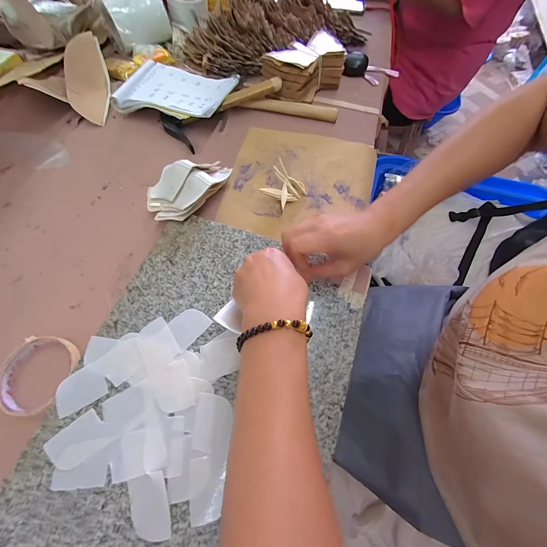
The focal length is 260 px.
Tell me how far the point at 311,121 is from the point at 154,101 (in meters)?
0.295

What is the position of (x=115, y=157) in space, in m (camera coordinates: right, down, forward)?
(-0.279, -0.206, 0.464)

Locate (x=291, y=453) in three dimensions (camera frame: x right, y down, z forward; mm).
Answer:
(10, 103, 151)

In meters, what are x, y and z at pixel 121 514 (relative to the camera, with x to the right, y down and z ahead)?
(-0.141, 0.224, 0.244)

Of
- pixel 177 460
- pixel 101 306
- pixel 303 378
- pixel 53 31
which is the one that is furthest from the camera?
pixel 53 31

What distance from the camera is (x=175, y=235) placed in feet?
1.239

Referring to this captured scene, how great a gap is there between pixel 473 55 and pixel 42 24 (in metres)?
1.068

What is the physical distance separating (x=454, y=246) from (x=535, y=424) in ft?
2.215

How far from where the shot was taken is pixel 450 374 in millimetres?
247

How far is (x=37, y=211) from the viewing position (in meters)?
0.417

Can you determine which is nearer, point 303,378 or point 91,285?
point 303,378

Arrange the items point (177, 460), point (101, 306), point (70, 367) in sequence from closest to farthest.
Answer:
point (177, 460), point (70, 367), point (101, 306)

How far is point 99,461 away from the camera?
0.260 metres

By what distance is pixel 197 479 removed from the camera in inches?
9.98

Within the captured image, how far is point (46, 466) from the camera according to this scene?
0.847 ft

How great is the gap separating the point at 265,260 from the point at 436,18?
904mm

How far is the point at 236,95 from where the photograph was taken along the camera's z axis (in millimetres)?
501

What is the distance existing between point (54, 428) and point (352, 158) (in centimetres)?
56.5

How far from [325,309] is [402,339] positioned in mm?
110

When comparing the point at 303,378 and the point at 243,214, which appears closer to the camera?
the point at 303,378

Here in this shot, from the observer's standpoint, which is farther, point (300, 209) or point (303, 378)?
point (300, 209)

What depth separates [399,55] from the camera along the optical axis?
79.0cm

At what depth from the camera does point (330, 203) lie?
435 mm
